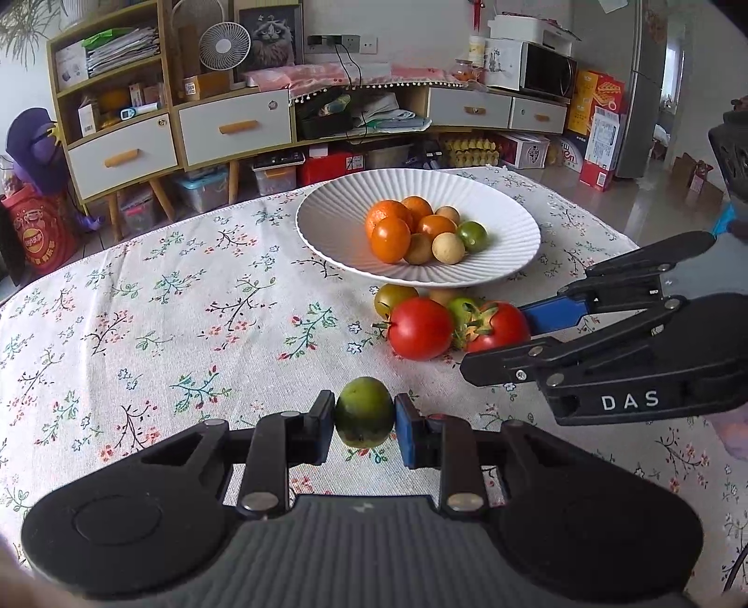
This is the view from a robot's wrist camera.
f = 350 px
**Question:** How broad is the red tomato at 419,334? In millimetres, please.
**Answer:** 39 millimetres

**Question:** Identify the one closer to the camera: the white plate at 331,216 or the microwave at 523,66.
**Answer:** the white plate

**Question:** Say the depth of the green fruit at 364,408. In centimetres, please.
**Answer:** 14.0 centimetres

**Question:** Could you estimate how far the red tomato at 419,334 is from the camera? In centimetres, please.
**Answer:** 20.4 centimetres

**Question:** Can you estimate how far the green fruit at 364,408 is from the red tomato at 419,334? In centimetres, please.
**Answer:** 7.7 centimetres

